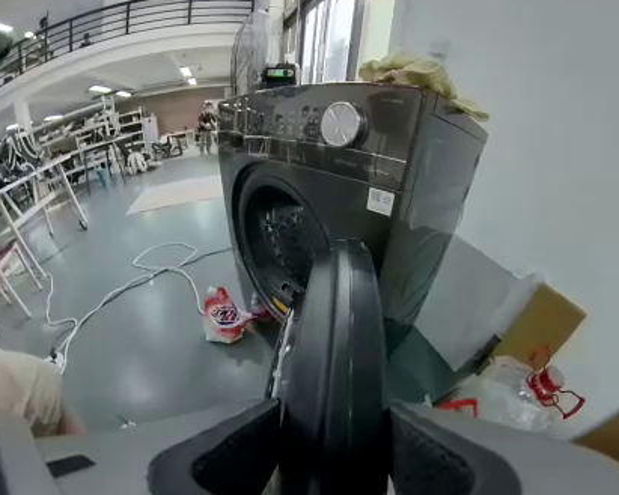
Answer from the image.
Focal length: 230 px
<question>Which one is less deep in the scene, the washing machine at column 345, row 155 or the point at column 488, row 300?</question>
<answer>the washing machine at column 345, row 155</answer>
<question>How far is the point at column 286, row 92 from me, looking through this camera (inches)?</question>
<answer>about 14.9 inches</answer>
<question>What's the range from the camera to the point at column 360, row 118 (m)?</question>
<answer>about 0.290 meters</answer>
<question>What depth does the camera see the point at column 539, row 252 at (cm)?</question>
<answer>about 59.2 centimeters</answer>
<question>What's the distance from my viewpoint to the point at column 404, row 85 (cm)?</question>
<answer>about 24.6 centimeters</answer>
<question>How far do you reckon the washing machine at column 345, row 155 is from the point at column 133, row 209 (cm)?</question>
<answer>about 282.8 centimeters</answer>
